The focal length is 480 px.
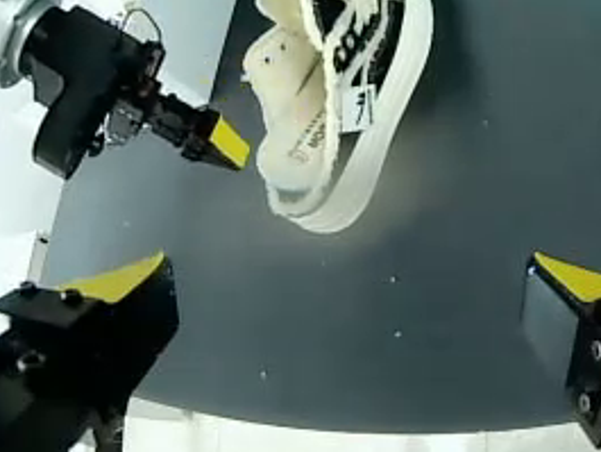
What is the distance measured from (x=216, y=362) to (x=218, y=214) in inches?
5.89

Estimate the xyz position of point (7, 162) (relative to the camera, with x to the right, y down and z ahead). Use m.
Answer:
(-0.981, -0.145, 1.378)

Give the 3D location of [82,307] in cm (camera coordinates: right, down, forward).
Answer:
(-4.2, 1.8, 8.5)

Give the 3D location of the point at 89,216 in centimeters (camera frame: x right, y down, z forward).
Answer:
(-31.1, 0.2, 66.2)

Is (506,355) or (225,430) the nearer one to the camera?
(506,355)

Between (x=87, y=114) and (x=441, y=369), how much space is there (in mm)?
287

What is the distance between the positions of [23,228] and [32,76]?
1.361 m

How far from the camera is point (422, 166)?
0.356 metres

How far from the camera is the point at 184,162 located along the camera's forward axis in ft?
1.813

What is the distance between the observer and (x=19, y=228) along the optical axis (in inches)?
56.00

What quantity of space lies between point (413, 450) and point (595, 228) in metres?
0.898

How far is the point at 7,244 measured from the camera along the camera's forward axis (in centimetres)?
123.5

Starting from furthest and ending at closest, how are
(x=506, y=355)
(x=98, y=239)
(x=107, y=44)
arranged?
(x=98, y=239)
(x=107, y=44)
(x=506, y=355)

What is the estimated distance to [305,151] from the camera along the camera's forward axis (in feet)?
1.216

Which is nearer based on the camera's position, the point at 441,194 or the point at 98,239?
the point at 441,194

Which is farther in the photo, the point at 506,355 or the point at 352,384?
the point at 352,384

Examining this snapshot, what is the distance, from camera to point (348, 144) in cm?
35.5

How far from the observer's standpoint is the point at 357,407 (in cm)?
33.0

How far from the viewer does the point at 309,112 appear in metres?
0.376

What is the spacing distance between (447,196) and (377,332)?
4.39 inches

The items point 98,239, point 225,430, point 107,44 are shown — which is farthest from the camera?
point 225,430

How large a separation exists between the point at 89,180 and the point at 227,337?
16.26 inches

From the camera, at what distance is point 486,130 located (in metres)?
0.330
